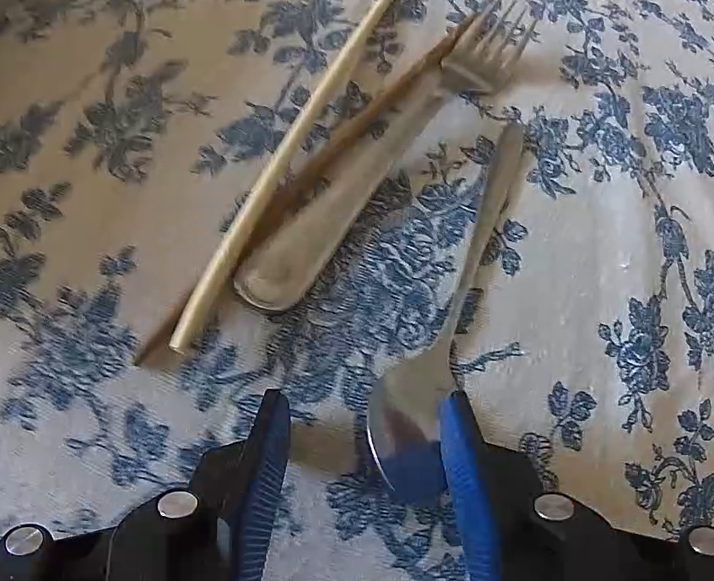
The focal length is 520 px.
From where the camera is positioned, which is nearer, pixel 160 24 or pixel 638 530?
pixel 638 530

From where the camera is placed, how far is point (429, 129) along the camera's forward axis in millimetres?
182

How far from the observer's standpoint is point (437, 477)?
0.13 metres

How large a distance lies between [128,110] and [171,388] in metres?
0.10

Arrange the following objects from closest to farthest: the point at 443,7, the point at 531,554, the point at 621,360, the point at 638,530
the point at 531,554
the point at 638,530
the point at 621,360
the point at 443,7

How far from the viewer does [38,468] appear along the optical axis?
11.3cm

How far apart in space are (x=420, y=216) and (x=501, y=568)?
11.8 centimetres

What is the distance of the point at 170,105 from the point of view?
6.69 inches

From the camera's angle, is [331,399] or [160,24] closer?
[331,399]

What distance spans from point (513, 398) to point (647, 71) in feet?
0.69

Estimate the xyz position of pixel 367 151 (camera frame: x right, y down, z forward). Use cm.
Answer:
(0.4, -4.7, 17.2)

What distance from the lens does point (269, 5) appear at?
8.02 inches

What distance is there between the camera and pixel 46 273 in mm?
137

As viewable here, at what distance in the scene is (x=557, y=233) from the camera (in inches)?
6.72

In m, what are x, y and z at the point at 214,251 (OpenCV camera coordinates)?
(-0.042, -0.011, 0.149)

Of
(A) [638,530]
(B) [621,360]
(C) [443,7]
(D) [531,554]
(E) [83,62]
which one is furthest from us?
(C) [443,7]

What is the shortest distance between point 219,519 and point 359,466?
0.06 m

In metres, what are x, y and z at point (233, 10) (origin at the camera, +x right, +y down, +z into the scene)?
(-0.054, -0.122, 0.199)

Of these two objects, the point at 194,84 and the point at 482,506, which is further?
the point at 194,84

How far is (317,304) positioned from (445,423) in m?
0.05

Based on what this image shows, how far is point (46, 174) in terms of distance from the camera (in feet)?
0.49

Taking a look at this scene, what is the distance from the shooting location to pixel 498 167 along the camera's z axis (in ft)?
0.59

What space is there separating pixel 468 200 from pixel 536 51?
10.7 centimetres
